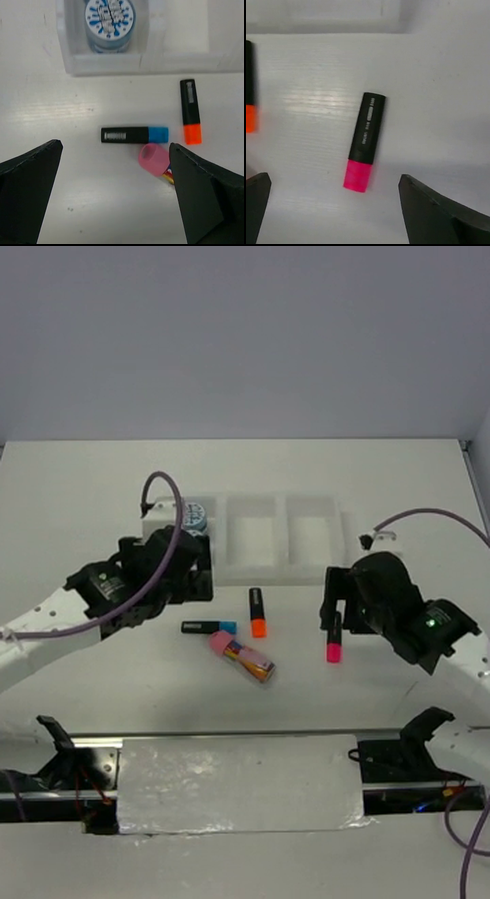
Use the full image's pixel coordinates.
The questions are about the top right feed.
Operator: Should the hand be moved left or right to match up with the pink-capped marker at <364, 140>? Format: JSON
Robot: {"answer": "right"}
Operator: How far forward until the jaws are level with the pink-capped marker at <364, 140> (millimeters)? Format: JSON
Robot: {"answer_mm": 88}
